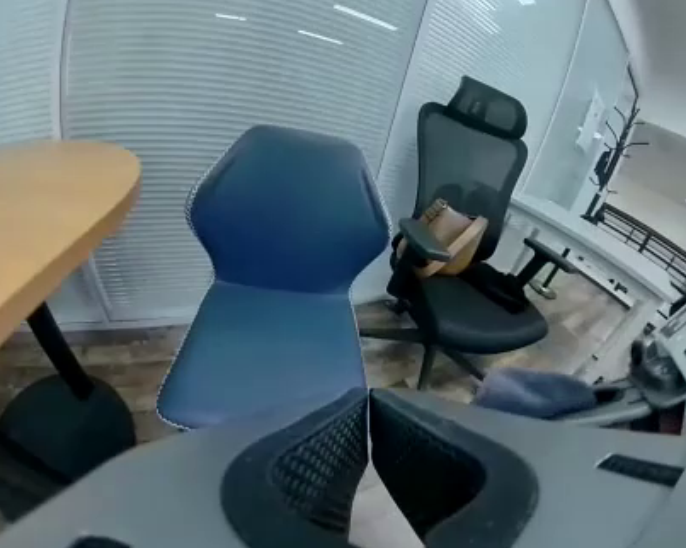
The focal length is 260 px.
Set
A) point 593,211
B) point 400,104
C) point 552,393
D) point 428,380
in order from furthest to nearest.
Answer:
point 593,211, point 428,380, point 400,104, point 552,393

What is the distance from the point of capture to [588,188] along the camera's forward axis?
63.87 inches

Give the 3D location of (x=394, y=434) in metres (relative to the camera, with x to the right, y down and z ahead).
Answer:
(0.018, 0.061, 0.087)

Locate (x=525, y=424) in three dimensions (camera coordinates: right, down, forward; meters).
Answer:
(0.056, 0.048, 0.062)

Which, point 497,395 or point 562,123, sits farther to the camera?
point 562,123

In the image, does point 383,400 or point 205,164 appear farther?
point 205,164

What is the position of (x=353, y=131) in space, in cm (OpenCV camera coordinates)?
(3.0, -48.1, 79.3)

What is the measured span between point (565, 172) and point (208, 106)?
7.442 feet

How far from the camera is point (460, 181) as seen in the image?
33.28 inches

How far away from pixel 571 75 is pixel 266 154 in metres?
1.857

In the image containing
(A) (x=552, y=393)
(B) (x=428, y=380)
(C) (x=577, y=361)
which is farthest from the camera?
(C) (x=577, y=361)

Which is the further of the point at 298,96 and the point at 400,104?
the point at 400,104

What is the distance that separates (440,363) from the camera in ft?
3.524

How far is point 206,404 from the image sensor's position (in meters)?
0.379

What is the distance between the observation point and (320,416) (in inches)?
3.23

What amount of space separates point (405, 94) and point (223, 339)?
93.2 centimetres

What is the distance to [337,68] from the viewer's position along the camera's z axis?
65.3cm

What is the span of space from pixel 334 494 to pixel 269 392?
15.46 inches

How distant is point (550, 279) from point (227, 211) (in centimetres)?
262.2

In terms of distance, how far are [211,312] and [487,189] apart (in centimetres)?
99.8

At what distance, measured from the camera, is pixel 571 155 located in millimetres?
1381

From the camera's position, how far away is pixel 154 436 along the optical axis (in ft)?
2.015

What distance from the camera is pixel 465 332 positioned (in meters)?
0.611
